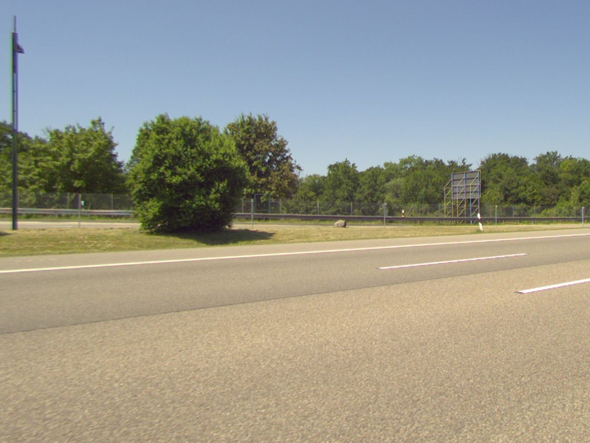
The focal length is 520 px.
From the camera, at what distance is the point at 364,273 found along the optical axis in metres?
10.8

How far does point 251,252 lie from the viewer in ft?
49.2

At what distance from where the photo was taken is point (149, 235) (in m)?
23.7

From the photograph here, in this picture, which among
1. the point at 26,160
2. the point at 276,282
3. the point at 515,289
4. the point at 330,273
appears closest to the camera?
the point at 515,289

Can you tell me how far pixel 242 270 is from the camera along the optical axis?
37.1 ft

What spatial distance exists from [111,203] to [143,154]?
14.5m

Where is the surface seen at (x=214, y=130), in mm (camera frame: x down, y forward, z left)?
(-4261, 25713, 3811)

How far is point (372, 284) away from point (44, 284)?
569cm

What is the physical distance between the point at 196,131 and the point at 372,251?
11973 mm

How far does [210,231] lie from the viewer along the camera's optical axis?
25.6m

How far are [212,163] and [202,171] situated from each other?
0.57 meters

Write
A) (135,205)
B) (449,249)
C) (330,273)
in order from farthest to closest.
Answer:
(135,205)
(449,249)
(330,273)

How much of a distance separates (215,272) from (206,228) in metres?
14.8

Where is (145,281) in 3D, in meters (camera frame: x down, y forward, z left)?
(1.04, 9.94, 2.68)

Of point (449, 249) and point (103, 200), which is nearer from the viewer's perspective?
point (449, 249)

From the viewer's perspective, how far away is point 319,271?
1112 cm

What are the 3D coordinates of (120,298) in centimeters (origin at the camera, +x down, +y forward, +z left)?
(110, 830, 259)

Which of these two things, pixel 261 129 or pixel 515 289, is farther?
pixel 261 129

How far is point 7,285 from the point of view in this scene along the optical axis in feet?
31.5

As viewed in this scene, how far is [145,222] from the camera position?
23.9 m

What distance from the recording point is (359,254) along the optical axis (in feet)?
47.1

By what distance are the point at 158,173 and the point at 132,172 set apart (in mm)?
2282

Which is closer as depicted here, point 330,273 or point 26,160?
point 330,273
